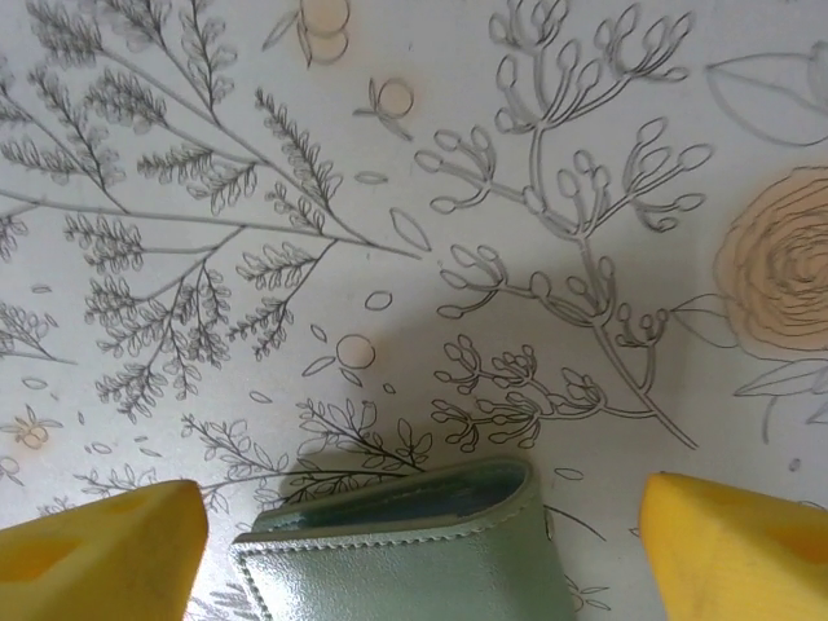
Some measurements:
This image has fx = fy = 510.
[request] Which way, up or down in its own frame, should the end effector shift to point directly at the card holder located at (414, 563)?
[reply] down
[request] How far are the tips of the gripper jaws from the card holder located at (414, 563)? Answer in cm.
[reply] 3cm
